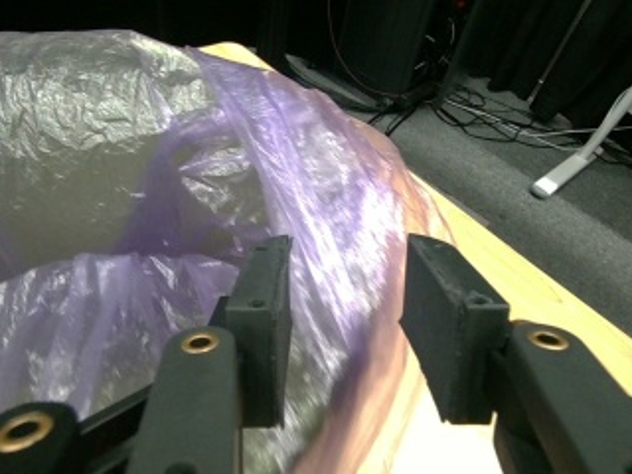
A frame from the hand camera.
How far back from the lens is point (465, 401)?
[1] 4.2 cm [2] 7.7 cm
2
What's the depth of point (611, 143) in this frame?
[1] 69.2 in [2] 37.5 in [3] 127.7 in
1
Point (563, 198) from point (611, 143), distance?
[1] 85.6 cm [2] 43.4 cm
2
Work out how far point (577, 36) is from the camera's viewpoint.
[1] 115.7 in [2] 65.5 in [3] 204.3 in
2
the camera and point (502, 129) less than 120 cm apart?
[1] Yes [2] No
2
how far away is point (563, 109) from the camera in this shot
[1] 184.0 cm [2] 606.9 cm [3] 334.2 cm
1
